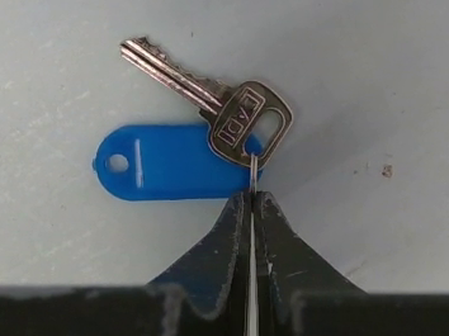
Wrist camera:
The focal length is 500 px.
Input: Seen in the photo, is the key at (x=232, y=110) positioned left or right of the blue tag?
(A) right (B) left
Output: A
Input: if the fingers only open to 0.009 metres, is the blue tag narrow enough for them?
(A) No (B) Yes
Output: A
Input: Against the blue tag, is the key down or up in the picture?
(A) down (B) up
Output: B
